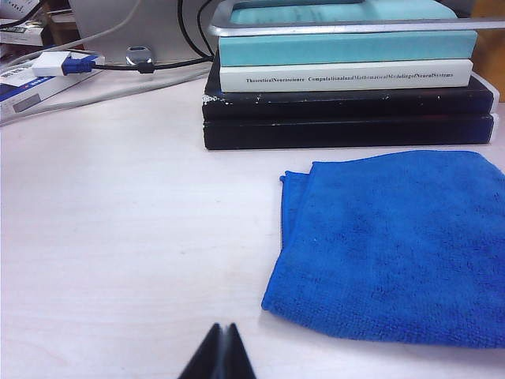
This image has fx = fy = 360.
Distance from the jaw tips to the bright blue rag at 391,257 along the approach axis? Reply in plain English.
The bright blue rag at 391,257: 111 mm.
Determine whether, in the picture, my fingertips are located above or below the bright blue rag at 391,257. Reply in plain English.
The fingertips appear below the bright blue rag at 391,257 in the picture.
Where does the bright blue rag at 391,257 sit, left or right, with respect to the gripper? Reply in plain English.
The answer is right.
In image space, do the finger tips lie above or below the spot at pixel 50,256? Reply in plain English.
The finger tips appear below the spot at pixel 50,256 in the shot.
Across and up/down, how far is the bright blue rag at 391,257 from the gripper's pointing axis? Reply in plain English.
Go 92 mm right and 74 mm down.
